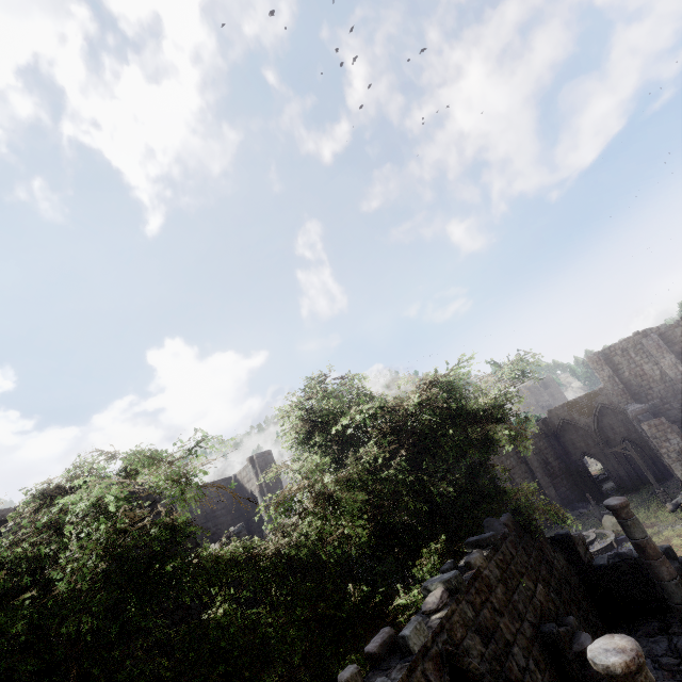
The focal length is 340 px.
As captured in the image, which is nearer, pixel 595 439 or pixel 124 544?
pixel 124 544

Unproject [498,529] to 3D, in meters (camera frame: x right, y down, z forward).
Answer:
(4.32, 5.17, 9.38)

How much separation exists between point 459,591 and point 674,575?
6.75 meters

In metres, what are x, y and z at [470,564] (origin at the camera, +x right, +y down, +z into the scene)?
(2.86, 4.94, 7.54)

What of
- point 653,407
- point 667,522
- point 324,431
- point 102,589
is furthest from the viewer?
point 653,407

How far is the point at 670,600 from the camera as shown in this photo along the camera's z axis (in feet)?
28.7

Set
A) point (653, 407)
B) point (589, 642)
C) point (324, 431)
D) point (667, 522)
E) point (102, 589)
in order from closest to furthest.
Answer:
point (102, 589), point (589, 642), point (324, 431), point (667, 522), point (653, 407)

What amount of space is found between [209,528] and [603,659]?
25.5 m

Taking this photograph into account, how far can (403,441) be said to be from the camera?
32.1 feet

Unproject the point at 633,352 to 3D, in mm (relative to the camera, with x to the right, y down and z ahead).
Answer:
(30694, 1174, 35781)

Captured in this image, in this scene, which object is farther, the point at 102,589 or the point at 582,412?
the point at 582,412

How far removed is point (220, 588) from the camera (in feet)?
49.7

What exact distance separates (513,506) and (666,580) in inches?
149

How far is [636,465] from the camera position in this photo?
34719 mm

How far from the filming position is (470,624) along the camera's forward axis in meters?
6.31

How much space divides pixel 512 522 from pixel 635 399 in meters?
36.3

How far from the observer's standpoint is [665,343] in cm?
3441

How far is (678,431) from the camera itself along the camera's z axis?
2247 centimetres

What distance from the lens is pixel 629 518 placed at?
9.36m

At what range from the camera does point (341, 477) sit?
9.12m

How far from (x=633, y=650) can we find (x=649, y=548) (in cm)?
693

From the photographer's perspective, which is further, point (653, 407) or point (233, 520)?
point (653, 407)

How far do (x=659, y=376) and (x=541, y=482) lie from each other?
15885 mm
